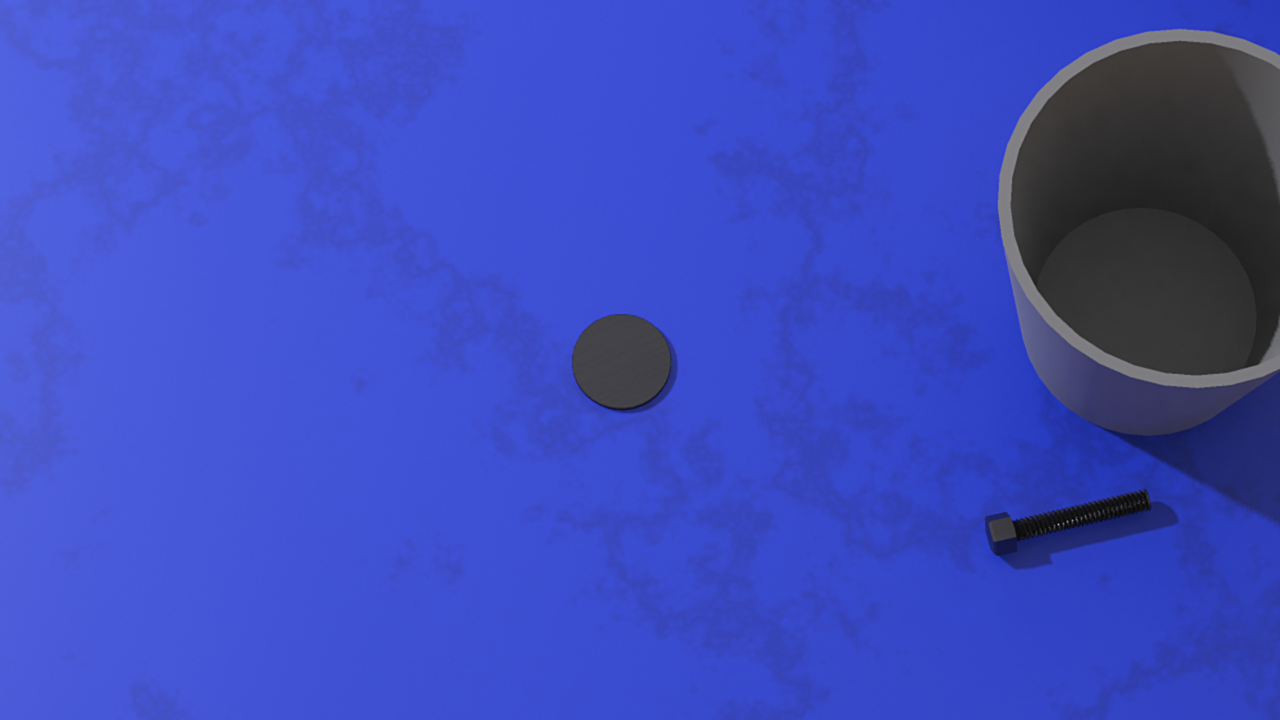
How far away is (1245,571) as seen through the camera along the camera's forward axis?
1.019 meters

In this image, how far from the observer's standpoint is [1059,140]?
0.990 metres

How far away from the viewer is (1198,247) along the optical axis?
1.041 m

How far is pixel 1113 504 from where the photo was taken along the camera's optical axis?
1.016 m

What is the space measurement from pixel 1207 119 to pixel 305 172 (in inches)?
9.23

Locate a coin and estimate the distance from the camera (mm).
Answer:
(621, 362), 1032 mm

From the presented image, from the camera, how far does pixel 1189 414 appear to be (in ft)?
3.258

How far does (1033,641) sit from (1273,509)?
0.234 ft

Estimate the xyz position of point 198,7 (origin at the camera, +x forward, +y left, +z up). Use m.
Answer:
(1.063, 0.117, 0.093)

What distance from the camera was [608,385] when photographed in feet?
3.380

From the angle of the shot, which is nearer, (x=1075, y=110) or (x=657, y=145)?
(x=1075, y=110)

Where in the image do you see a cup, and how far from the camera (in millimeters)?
[1149, 228], 1042 millimeters

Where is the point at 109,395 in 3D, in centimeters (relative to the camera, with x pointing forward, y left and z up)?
(103.1, 13.6, -0.9)

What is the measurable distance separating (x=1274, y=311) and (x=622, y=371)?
167mm

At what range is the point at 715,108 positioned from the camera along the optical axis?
3.463 ft

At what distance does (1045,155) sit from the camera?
3.243 feet

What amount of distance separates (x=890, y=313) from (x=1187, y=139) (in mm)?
90
